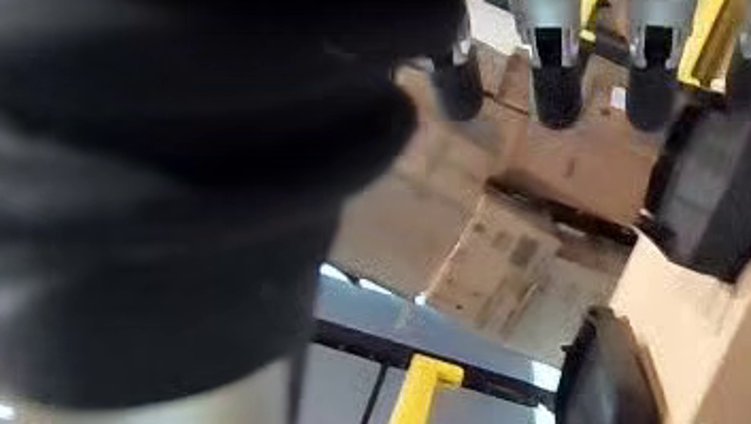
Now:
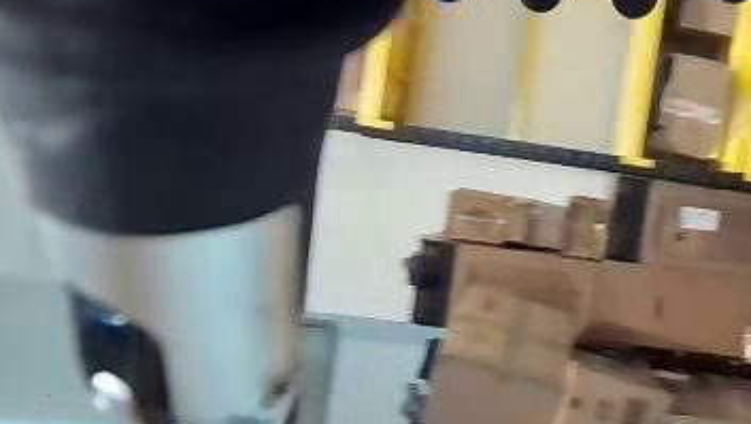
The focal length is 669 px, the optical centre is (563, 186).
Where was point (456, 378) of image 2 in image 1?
[379, 189]
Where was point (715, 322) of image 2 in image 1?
[620, 195]
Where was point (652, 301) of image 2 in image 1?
[566, 161]
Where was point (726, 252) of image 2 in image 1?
[638, 133]
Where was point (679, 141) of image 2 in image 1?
[621, 26]
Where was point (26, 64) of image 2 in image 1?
on the gripper
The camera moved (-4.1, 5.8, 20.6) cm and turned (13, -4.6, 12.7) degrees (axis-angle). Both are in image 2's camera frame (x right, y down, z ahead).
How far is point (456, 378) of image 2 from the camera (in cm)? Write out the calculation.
In image 1: (379, 189)
Lens distortion: small
Without the rotation = (379, 189) rotated by (-13, 4.6, -12.7) degrees = (452, 377)
Parallax in x = 452 - 456 = -4 px, too small to triangulate
Depth by eye: about 147.7 cm
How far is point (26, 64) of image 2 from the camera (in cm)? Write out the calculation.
In image 1: it moves with the camera, so can't triangulate
Depth by eye: about 6.4 cm
